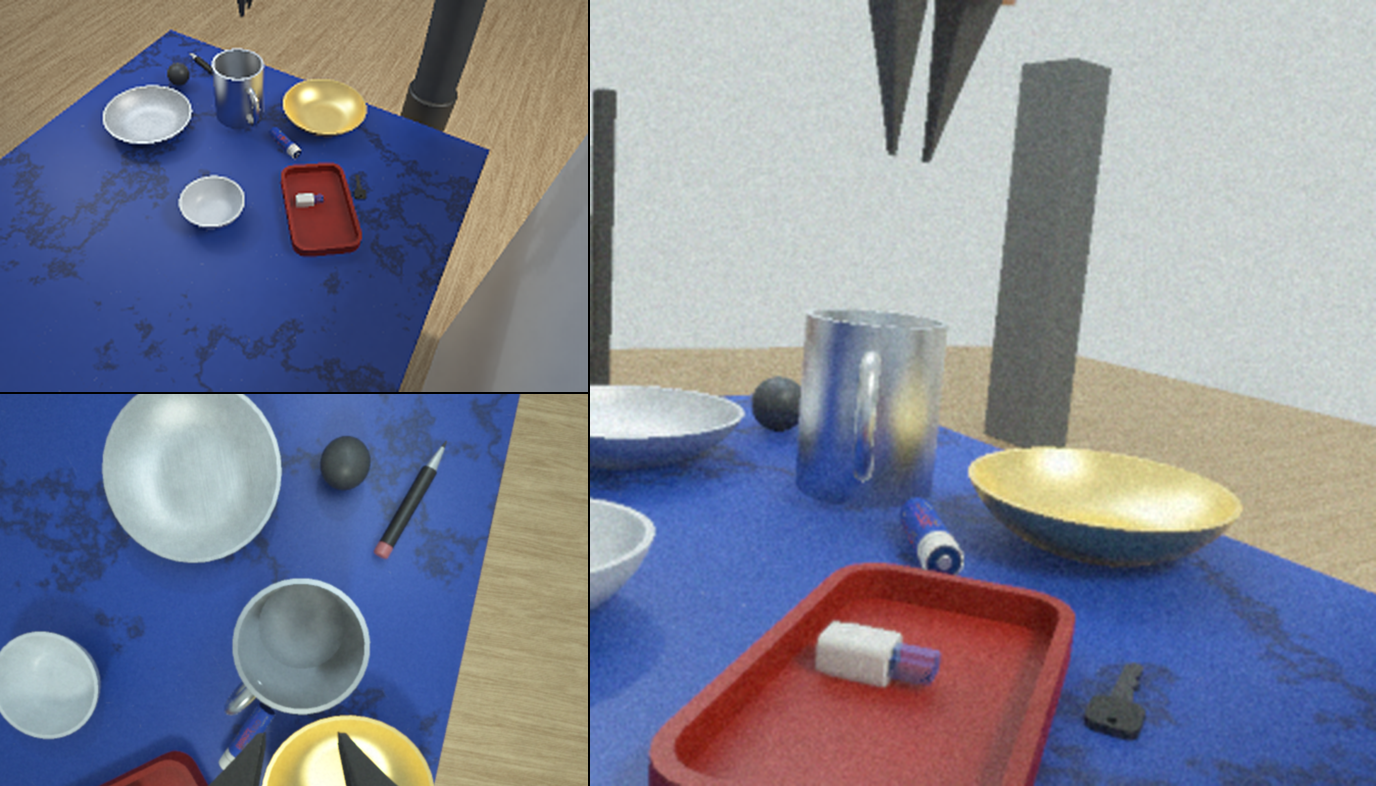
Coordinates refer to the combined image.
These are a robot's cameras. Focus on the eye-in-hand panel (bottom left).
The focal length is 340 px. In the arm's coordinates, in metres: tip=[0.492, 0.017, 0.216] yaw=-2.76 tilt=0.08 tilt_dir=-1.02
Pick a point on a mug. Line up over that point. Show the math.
Mug: pixel (298, 648)
Where the gripper would land: (302, 642)
Error right in the image: about -0.004 m
Error up in the image: about -0.006 m
Image right, in the arm's axes = (cos(yaw), sin(yaw)) = (cos(-2.76), sin(-2.76)) = (-0.928, -0.372)
Image up, in the arm's axes = (-sin(yaw), cos(yaw)) = (0.372, -0.928)
Move = error right * image right + error up * image up = -0.004 * (-0.928, -0.372) + (-0.006) * (0.372, -0.928) = (0.001, 0.007) m
Target = tip + move = (0.492, 0.017) + (0.001, 0.007) = (0.493, 0.024) m
Distance to move = sqrt(0.001^2 + 0.007^2) = 0.007 m
Lined up already (within 0.02 m)? 0.007 < 0.02, so yes
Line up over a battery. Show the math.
Battery: pixel (248, 731)
Where the gripper would land: (302, 642)
Error right in the image: about -0.048 m
Error up in the image: about -0.076 m
Image right, in the arm's axes = (cos(yaw), sin(yaw)) = (cos(-2.76), sin(-2.76)) = (-0.928, -0.372)
Image up, in the arm's axes = (-sin(yaw), cos(yaw)) = (0.372, -0.928)
Move = error right * image right + error up * image up = -0.048 * (-0.928, -0.372) + (-0.076) * (0.372, -0.928) = (0.016, 0.088) m
Target = tip + move = (0.492, 0.017) + (0.016, 0.088) = (0.508, 0.105) m
Distance to move = sqrt(0.016^2 + 0.088^2) = 0.089 m
Lined up already (within 0.02 m)? 0.089 >= 0.02, so no
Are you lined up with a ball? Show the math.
Ball: pixel (345, 463)
Where the gripper would land: (302, 642)
Error right in the image: about 0.033 m
Error up in the image: about 0.140 m
Image right, in the arm's axes = (cos(yaw), sin(yaw)) = (cos(-2.76), sin(-2.76)) = (-0.928, -0.372)
Image up, in the arm's axes = (-sin(yaw), cos(yaw)) = (0.372, -0.928)
Move = error right * image right + error up * image up = 0.033 * (-0.928, -0.372) + 0.140 * (0.372, -0.928) = (0.021, -0.142) m
Target = tip + move = (0.492, 0.017) + (0.021, -0.142) = (0.513, -0.125) m
Distance to move = sqrt(0.021^2 + (-0.142)^2) = 0.144 m
Lined up (within 0.02 m)? 0.144 >= 0.02, so no
